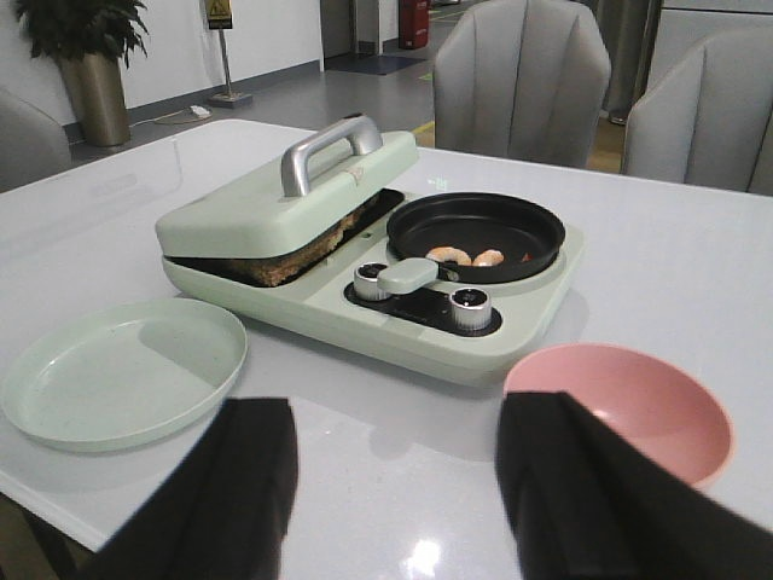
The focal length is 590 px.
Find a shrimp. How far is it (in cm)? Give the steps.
Position in the image: (443, 253)
Opposite edges: (428, 251), (469, 258)
Apparent size = √((469 - 428)² + (258 - 251)²) = 42 px
True size ≈ 3.7 cm
Distance = focal length · true size / apparent size = 590 · 3.7 / 42 = 52.0 cm
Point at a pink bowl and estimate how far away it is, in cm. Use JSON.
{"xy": [647, 399], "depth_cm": 41.6}
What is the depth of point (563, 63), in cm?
165.2
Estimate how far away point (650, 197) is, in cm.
80.6
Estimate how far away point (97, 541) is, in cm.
35.7
